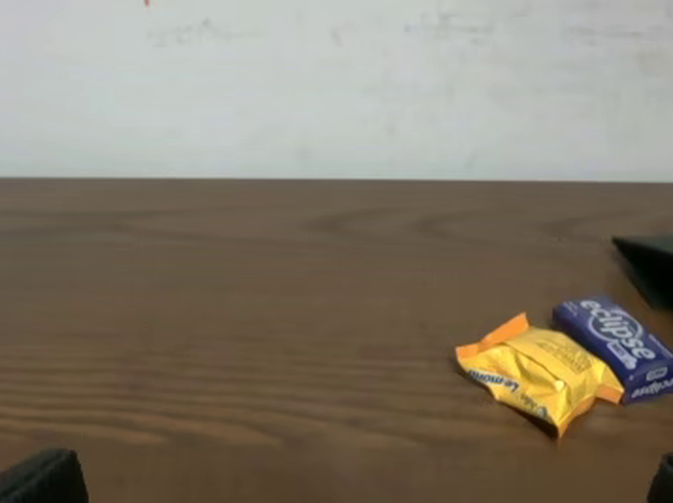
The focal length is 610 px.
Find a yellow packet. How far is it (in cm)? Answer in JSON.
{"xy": [534, 368], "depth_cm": 33.2}
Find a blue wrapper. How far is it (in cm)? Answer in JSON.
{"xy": [596, 323], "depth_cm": 36.8}
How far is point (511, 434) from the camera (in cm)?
32.6
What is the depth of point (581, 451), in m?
0.32
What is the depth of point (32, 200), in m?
0.57
